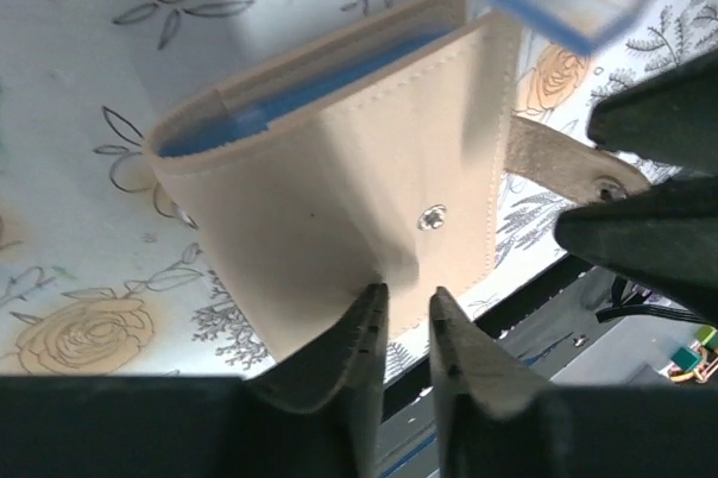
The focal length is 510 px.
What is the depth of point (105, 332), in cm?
11.6
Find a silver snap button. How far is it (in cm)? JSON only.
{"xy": [433, 219], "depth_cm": 13.8}
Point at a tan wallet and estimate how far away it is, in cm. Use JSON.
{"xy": [338, 202], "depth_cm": 11.4}
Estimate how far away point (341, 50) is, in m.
0.106
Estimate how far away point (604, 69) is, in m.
0.172
